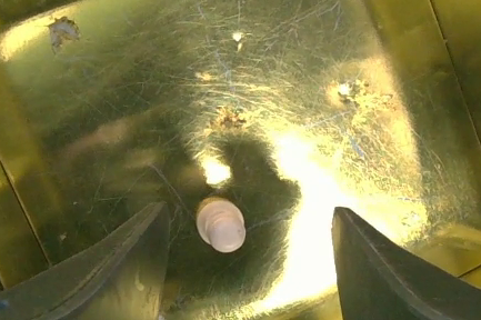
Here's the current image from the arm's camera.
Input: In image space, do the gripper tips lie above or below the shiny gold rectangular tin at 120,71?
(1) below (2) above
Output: 1
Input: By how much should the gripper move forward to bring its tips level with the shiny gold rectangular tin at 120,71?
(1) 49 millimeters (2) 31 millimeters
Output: 1
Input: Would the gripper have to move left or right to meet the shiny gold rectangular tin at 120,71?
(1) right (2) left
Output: 2
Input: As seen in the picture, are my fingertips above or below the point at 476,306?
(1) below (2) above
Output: 2
